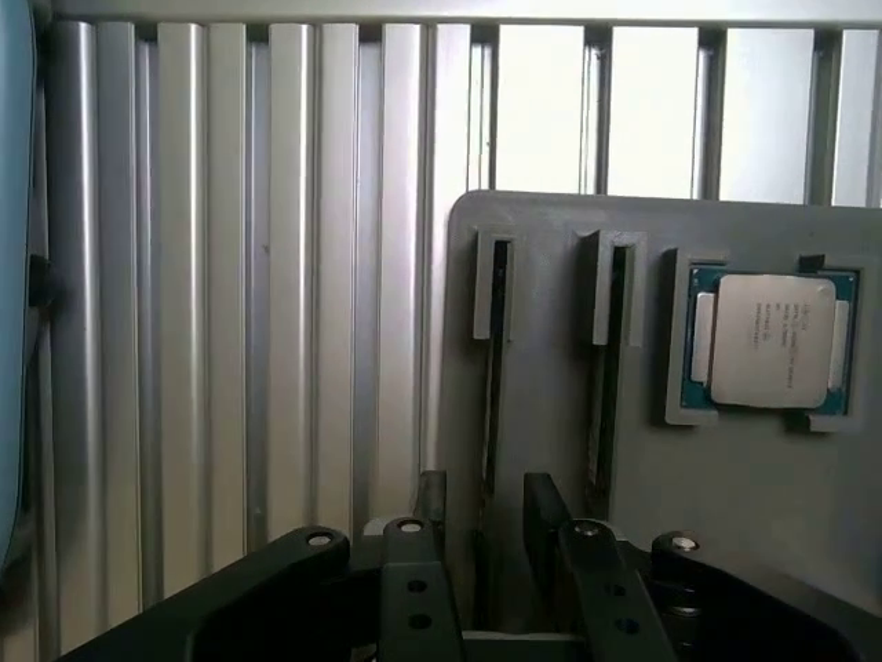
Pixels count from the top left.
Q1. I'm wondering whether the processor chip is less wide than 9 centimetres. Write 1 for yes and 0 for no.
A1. 1

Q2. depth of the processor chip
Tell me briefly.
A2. Roughly 17.0 centimetres from the viewpoint.

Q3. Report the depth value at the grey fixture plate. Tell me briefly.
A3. Roughly 18.7 centimetres from the viewpoint.

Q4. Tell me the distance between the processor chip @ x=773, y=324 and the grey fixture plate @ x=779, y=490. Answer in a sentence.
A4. The distance is about 6.1 centimetres.

